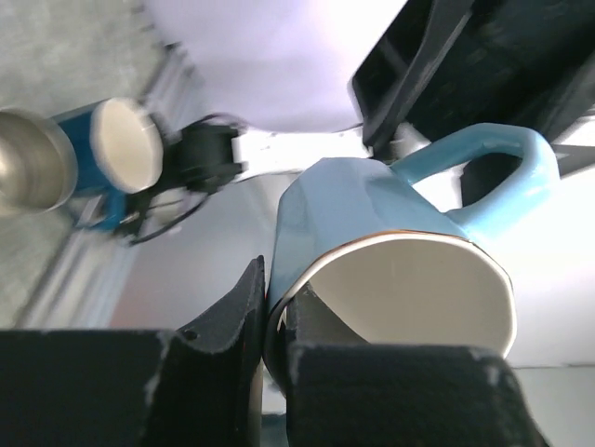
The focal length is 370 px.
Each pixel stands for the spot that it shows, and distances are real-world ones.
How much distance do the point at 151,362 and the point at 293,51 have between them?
0.716m

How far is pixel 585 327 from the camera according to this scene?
125.6 centimetres

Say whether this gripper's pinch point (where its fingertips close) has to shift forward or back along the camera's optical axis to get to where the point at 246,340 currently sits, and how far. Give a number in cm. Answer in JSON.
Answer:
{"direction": "back", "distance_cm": 7.5}

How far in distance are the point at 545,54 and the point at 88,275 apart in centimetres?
44.3

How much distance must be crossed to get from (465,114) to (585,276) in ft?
3.746

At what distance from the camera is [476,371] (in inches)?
1.25

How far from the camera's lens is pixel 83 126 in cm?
30.0

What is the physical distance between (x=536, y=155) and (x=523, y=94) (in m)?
0.073

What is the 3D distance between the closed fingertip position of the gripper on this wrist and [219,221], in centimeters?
62.2

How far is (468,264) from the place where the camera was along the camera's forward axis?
0.399 ft

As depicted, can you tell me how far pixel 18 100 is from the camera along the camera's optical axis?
355 millimetres

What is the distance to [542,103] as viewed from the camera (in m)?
0.151

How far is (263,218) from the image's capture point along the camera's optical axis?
40.26 inches

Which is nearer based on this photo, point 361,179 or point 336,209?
point 336,209

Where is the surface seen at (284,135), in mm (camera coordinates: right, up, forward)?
(-16, 121, 490)

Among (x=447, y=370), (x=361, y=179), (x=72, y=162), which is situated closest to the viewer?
(x=447, y=370)

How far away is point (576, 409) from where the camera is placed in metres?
1.287

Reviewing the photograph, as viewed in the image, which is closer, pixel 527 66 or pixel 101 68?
pixel 527 66

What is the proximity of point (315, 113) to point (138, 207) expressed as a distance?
43.6 centimetres

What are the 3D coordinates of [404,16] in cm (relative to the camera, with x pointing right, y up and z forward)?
(5.0, 9.7, 16.7)

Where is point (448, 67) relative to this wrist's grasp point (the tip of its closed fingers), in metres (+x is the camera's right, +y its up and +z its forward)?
(0.079, 0.093, 0.023)

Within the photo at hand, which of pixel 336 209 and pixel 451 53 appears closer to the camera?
pixel 336 209

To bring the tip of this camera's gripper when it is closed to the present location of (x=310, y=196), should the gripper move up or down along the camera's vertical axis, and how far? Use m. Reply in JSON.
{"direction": "up", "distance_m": 0.029}

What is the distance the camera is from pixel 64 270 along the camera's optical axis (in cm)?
37.6

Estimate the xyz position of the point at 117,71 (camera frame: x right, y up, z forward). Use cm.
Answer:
(-25.1, 21.7, 50.7)

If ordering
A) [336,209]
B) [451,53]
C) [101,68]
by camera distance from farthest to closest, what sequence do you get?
[101,68], [451,53], [336,209]

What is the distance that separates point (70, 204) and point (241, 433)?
1.356 ft
